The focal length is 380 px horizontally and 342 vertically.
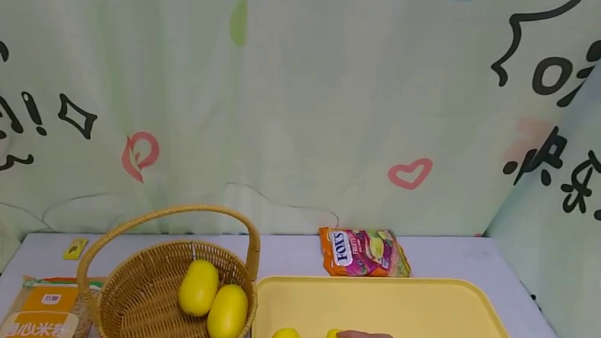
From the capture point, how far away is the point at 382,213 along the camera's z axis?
0.808 m

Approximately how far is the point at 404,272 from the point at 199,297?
39.6cm

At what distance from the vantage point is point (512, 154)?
733 mm

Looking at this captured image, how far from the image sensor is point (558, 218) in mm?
715

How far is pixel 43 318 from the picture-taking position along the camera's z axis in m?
0.544

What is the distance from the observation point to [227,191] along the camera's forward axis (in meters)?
0.729

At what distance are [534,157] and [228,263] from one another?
23.91 inches

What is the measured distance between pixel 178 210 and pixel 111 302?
0.288 metres

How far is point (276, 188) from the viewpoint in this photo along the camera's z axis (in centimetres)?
74.0

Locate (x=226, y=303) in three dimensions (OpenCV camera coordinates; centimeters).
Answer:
(-12.1, 24.5, 59.3)

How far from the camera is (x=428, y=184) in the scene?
0.766m

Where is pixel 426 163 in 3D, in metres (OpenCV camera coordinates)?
(0.231, -0.009, 0.734)

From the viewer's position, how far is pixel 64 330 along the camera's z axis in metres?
0.536

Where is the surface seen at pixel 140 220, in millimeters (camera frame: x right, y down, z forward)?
(-191, 68, 427)

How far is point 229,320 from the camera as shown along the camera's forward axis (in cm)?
56.6
